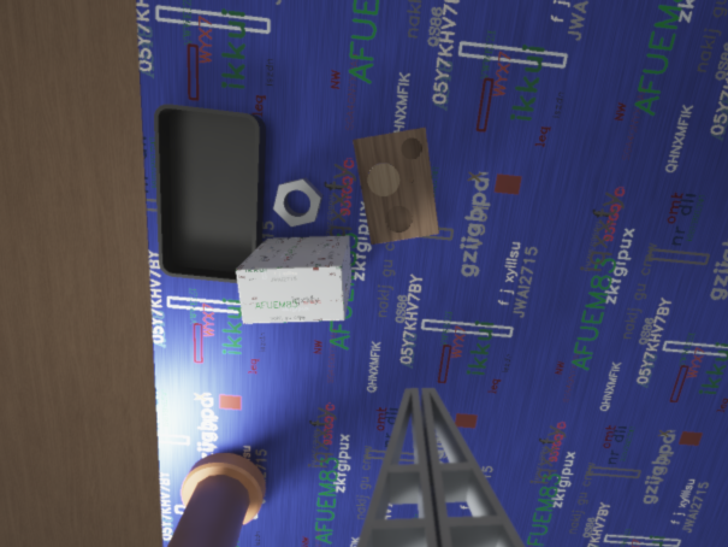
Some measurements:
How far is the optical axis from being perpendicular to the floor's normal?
About 74 deg.

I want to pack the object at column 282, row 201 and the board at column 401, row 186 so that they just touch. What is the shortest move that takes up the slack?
About 1.5 inches.

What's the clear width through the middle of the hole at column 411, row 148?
About 0.7 inches.

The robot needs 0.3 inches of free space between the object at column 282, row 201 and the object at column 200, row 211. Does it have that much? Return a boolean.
True

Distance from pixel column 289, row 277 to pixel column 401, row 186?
About 5.7 inches.

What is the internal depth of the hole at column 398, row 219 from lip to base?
About 0.2 inches.

